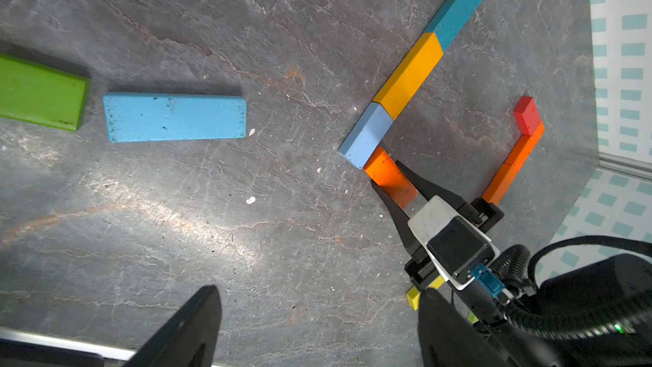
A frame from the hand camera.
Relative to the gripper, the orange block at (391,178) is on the right.
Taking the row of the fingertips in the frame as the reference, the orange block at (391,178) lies above it.
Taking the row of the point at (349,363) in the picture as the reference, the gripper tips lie above it.
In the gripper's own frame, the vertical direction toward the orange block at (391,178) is down.
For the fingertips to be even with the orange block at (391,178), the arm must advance 191 mm.
